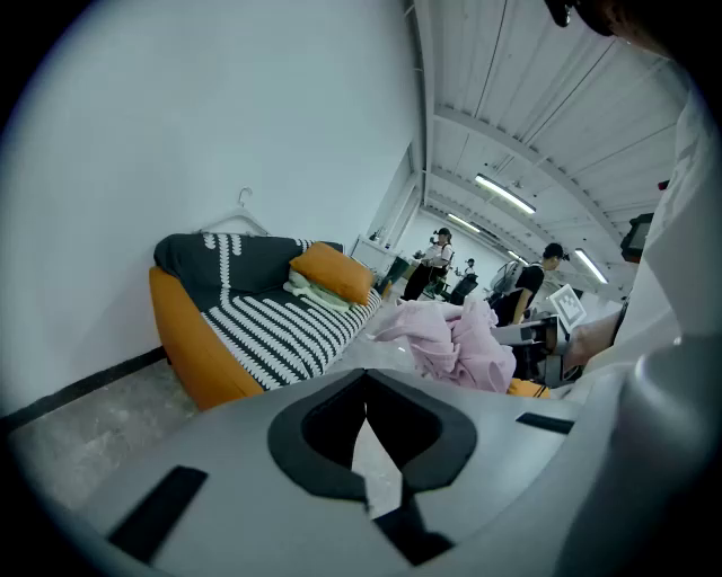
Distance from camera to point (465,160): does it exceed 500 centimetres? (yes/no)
no

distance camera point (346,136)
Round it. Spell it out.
ninety-two centimetres

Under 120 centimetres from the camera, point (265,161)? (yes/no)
yes

